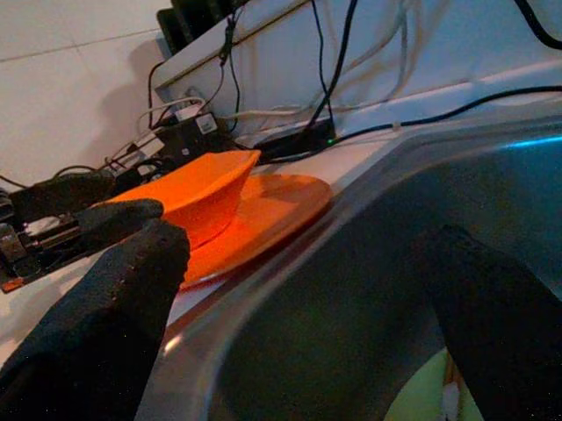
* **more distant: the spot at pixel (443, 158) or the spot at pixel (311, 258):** spot at pixel (443, 158)
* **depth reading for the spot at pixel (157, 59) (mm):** 831
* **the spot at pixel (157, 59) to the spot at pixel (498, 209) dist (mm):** 793
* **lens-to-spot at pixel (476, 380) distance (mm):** 71
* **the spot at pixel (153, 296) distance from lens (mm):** 78
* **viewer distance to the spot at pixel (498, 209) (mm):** 319
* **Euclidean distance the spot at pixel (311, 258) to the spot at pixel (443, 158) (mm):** 170
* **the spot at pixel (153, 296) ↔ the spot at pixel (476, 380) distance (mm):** 70
